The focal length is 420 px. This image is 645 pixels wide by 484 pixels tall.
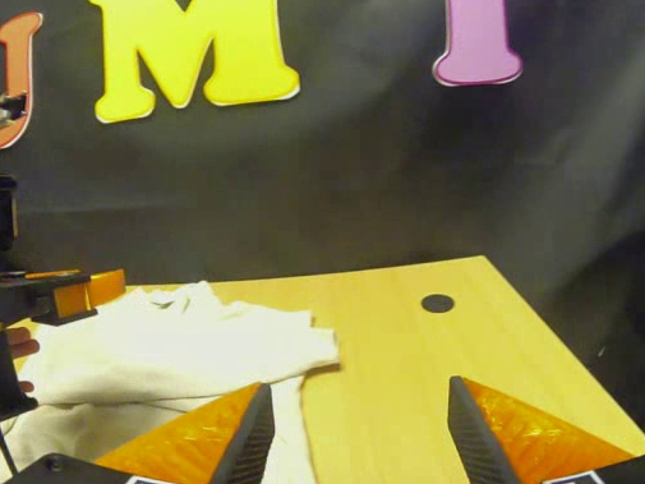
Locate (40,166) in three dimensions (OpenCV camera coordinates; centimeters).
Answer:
(-55.6, -15.0, 64.8)

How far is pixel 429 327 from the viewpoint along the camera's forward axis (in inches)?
22.52

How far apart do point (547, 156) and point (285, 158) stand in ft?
1.546

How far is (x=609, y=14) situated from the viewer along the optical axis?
1.618 feet

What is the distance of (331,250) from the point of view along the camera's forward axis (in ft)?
2.452

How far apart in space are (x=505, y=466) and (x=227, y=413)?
90mm

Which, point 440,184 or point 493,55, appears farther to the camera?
point 440,184

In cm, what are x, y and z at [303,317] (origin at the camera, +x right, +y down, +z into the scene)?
(-3.1, 13.2, 62.2)

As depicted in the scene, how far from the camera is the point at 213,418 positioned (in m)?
0.124

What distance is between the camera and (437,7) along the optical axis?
1.757 feet

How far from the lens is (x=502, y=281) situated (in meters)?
0.665

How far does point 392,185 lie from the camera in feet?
2.255

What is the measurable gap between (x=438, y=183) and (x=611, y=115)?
0.367 meters

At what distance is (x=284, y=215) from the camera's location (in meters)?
0.706

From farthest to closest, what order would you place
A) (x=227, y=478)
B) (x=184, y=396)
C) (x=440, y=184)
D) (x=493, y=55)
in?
(x=440, y=184), (x=493, y=55), (x=184, y=396), (x=227, y=478)

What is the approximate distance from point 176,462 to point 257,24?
2.123ft

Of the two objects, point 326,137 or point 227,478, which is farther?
point 326,137
